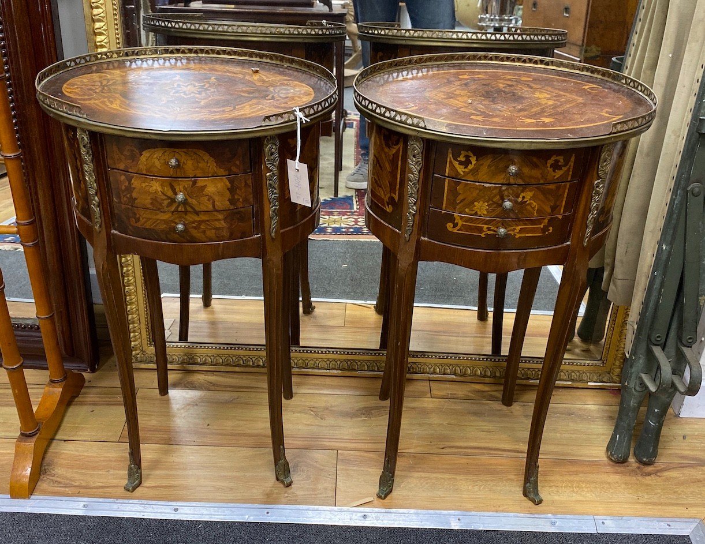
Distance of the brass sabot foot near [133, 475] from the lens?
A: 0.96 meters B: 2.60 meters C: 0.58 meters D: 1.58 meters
D
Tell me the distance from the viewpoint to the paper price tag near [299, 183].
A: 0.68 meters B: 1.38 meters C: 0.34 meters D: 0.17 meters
B
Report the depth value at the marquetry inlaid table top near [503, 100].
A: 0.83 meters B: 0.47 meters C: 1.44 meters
C
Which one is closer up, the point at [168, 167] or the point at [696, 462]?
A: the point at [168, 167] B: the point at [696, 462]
A
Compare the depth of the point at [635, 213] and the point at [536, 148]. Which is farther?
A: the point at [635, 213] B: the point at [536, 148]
A
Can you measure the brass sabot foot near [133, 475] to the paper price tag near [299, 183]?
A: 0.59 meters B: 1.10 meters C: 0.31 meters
A
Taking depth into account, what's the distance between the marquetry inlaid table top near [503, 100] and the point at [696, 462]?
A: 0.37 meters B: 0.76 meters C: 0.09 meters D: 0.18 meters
B
